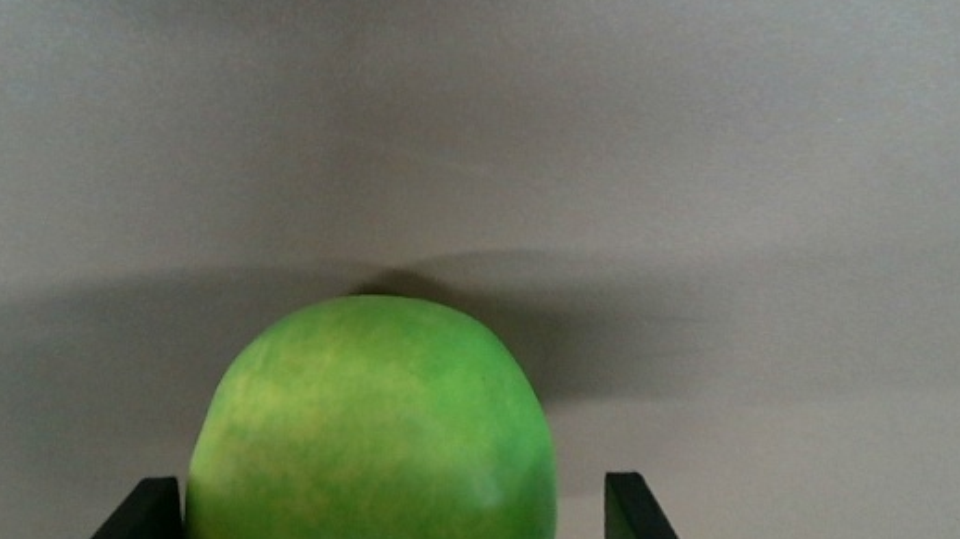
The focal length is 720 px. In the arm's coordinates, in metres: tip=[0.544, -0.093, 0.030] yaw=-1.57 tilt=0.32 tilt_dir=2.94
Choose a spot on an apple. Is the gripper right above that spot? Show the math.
Apple: pixel (373, 475)
Going straight down, the gripper lands at: (394, 487)
Error right in the image ≈ 0.000 m
Error up in the image ≈ 0.031 m
Image right, in the arm's axes = (cos(yaw), sin(yaw)) = (cos(-1.57), sin(-1.57)) = (0.001, -1.000)
Image up, in the arm's axes = (-sin(yaw), cos(yaw)) = (1.000, 0.001)
Move = error right × image right + error up × image up = 0.000 × (0.001, -1.000) + 0.031 × (1.000, 0.001) = (0.031, 0.000) m
New position = tip + move = (0.544, -0.093) + (0.031, 0.000) = (0.575, -0.093) m
Distance to move = √(0.031² + 0.000²) = 0.031 m
Lined up (within 0.02 m)? 0.031 ≥ 0.02, so no
